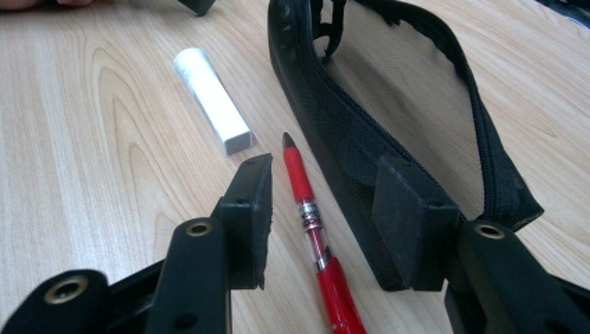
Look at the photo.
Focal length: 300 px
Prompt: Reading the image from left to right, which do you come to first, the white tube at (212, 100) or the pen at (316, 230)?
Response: the white tube

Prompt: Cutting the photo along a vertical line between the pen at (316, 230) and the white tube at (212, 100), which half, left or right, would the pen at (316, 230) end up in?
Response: right

